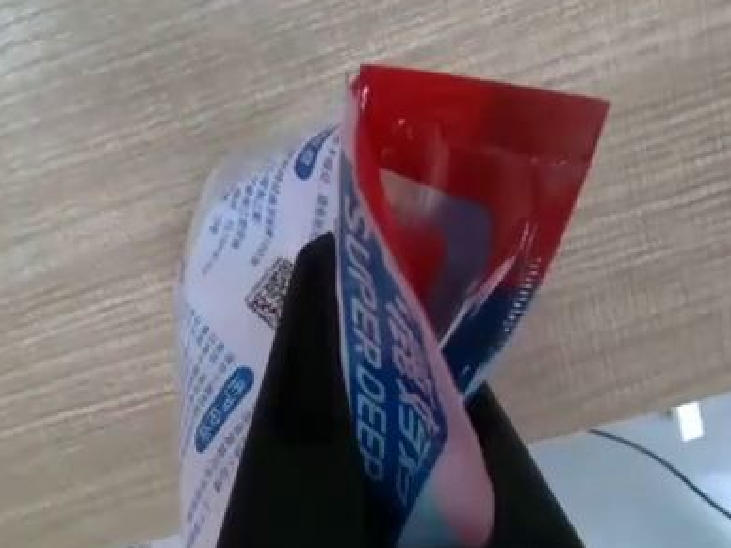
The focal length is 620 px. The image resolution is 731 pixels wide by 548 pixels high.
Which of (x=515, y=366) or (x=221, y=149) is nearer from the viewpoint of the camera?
(x=221, y=149)

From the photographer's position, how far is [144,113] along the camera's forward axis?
0.177 meters

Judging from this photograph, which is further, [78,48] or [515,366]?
[515,366]

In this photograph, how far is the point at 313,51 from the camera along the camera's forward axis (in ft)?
0.575

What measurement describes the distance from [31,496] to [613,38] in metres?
0.254

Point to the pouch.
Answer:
[404,238]

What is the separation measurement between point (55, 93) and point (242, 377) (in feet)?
0.387

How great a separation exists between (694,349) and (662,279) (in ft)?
0.097

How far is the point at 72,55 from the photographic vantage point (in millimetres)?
171

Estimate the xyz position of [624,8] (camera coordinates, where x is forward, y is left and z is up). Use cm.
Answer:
(17.8, -7.0, 7.3)

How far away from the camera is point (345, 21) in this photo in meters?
0.173

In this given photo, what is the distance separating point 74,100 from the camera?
175 mm

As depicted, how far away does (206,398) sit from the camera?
115 millimetres

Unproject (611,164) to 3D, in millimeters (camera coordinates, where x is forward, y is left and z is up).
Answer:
(193, -73, 33)

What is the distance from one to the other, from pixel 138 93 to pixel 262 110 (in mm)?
37

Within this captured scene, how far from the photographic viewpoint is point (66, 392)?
0.208m

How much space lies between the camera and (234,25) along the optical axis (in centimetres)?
17.1
